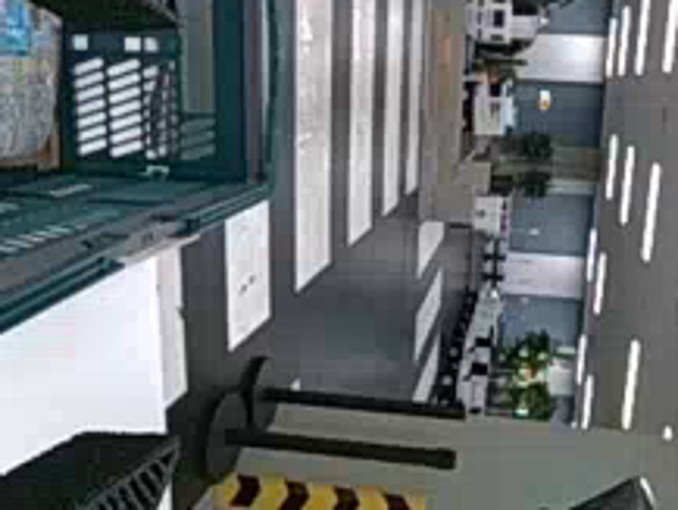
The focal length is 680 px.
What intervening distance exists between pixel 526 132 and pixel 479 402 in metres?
5.191

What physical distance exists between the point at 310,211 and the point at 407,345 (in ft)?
11.434

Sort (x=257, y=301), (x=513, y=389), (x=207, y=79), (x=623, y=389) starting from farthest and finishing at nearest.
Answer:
1. (x=513, y=389)
2. (x=623, y=389)
3. (x=257, y=301)
4. (x=207, y=79)

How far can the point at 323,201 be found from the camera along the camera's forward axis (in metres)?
3.645

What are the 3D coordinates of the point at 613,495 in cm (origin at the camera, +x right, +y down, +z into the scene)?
(75.1, 66.1, 178.3)

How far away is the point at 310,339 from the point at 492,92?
6181mm

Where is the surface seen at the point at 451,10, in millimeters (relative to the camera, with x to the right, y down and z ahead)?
(1183, -2563, 6933)

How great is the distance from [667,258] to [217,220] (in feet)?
24.523

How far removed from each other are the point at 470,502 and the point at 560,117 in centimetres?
1033.3

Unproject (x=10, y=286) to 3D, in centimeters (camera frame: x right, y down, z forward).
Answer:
(-11.4, 1.1, 25.7)

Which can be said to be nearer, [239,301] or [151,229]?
[151,229]

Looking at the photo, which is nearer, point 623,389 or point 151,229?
point 151,229

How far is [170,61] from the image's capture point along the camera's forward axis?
481 mm

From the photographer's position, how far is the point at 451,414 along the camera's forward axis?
278.5cm

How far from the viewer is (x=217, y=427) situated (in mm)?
2542

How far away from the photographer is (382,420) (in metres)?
3.185

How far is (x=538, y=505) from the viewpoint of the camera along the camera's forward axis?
2444 millimetres

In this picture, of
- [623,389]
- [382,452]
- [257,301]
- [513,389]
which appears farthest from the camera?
[513,389]

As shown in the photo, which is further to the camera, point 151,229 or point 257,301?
point 257,301

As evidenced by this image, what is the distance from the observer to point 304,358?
11.746ft

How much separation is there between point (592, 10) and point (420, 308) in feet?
23.393

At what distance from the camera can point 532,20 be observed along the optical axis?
9.027 m

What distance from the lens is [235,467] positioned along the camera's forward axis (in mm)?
2687
